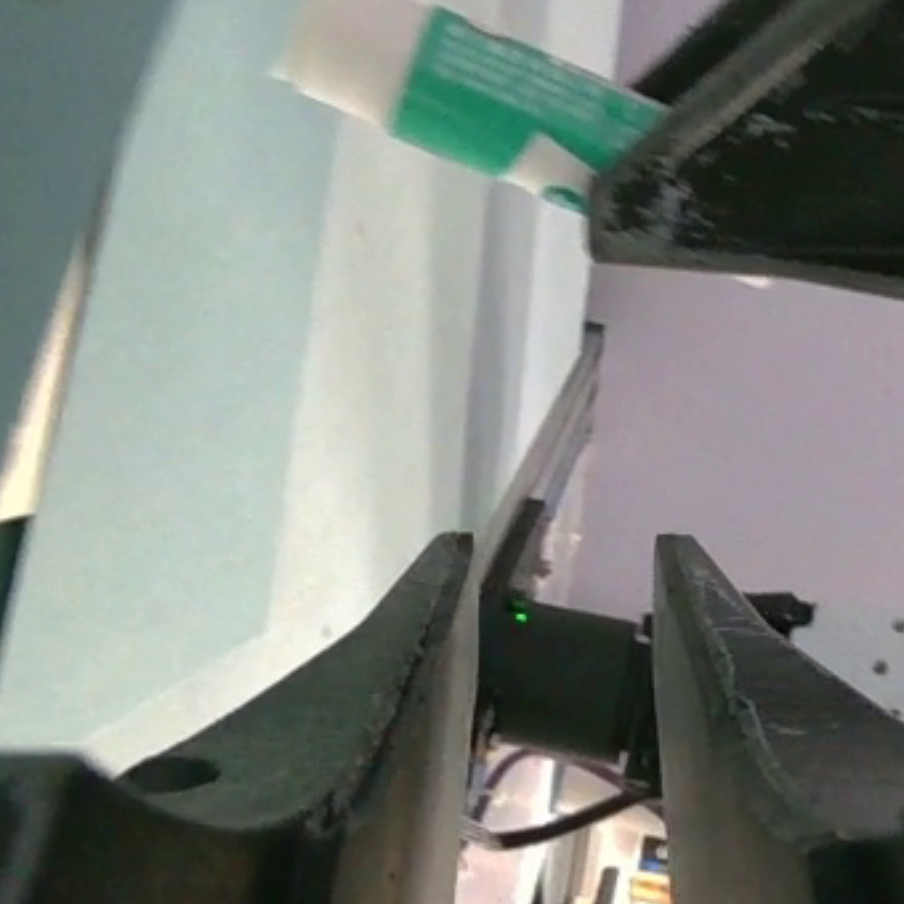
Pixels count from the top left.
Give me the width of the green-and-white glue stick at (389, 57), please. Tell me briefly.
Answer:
Best guess: 18 mm.
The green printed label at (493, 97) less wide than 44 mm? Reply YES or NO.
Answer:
YES
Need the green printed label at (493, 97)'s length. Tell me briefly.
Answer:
It's 31 mm long.
